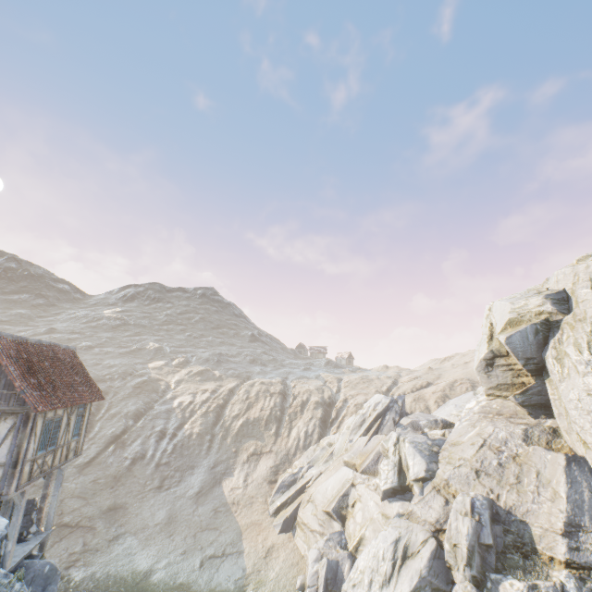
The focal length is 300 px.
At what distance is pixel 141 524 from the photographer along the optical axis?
26.3 m

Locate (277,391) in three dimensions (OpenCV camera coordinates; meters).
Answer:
(-3.12, 16.56, 51.19)

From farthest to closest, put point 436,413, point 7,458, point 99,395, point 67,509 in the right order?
1. point 436,413
2. point 67,509
3. point 99,395
4. point 7,458

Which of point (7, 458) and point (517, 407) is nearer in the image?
point (7, 458)

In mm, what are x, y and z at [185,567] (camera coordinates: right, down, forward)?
(-8245, 20250, 22078)

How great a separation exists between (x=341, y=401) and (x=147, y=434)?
90.4ft

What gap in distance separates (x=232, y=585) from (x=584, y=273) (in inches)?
1246

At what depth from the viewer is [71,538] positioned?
2356cm

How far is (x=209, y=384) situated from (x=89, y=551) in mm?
32880

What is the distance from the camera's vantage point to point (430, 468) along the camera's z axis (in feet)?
70.5

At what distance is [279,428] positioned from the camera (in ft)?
137

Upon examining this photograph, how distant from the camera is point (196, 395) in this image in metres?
49.9

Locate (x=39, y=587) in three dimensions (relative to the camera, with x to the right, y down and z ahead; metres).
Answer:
(-11.25, 12.79, 12.98)

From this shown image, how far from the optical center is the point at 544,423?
1939 cm

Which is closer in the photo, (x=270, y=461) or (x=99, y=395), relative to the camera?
(x=99, y=395)

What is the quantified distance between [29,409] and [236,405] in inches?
1466

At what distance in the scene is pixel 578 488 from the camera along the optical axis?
49.8 ft

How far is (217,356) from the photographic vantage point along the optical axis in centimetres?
7056

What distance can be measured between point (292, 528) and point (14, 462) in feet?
73.5

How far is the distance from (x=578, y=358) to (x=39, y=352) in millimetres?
29039

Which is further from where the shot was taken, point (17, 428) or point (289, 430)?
point (289, 430)

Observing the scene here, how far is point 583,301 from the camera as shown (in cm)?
1820

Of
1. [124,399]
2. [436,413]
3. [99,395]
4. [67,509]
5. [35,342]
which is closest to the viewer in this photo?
[35,342]
